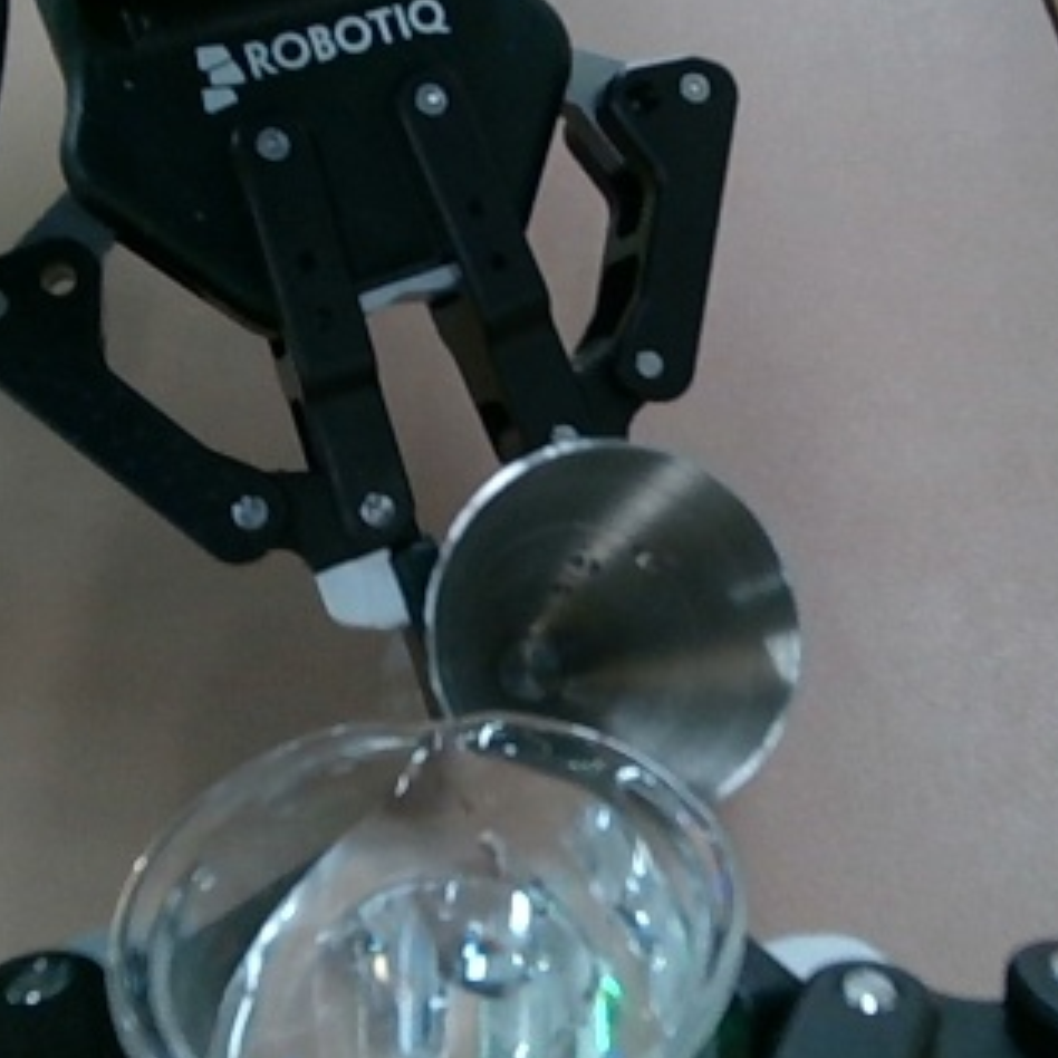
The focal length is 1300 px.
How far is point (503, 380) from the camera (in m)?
0.195
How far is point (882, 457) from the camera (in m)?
0.318
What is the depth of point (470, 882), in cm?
12.7
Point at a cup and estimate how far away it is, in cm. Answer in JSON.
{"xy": [426, 955], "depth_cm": 12.1}
